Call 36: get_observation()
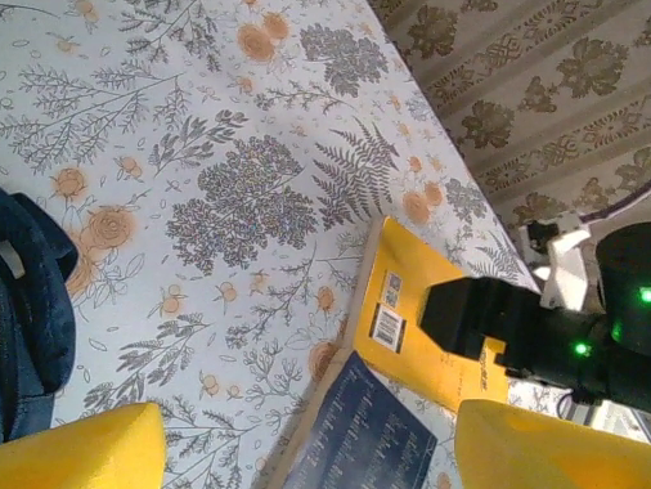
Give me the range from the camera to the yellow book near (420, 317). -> 41.2 cm
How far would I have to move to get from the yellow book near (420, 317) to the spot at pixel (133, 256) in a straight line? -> 22.7 cm
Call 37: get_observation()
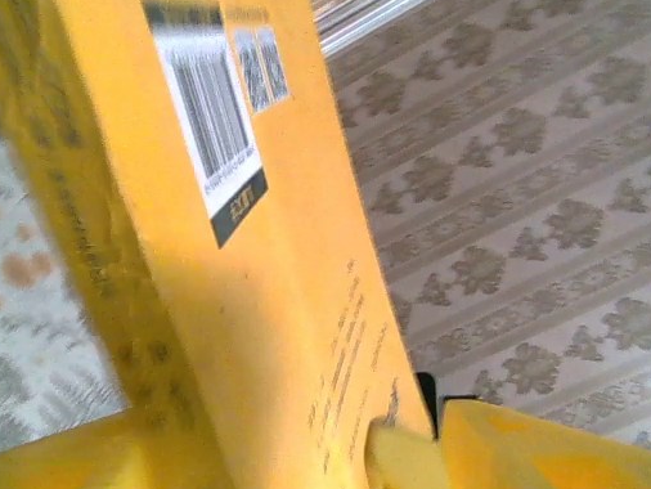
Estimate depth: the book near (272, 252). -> 11.9 cm
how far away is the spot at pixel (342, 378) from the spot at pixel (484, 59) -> 65.7 cm
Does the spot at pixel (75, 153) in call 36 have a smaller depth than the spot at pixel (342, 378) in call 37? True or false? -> false
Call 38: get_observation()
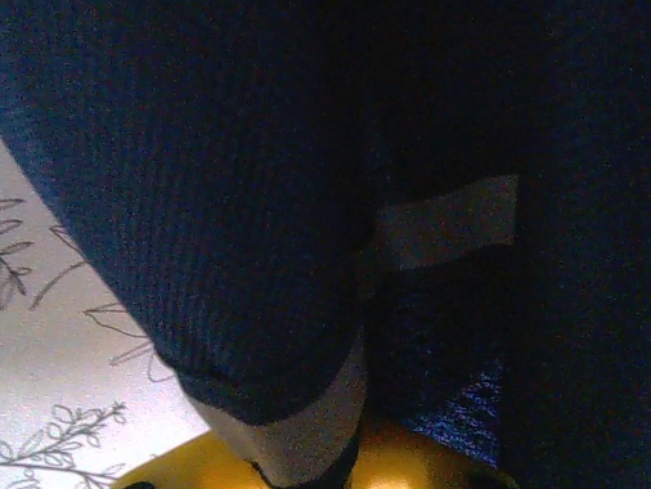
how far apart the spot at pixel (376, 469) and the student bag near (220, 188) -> 4.6 cm
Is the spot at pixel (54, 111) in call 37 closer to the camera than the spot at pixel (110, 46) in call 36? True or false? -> true
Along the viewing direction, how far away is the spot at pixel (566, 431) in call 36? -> 7.7 cm
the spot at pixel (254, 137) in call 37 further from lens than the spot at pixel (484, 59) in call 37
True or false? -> false
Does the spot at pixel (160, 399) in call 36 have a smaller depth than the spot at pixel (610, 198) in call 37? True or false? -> true
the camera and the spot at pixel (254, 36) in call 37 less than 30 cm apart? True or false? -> true
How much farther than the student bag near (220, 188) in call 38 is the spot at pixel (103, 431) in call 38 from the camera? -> 4.8 cm
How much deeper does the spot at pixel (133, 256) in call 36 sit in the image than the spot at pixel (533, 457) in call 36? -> 27.0 cm
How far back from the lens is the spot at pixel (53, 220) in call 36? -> 29.5 cm
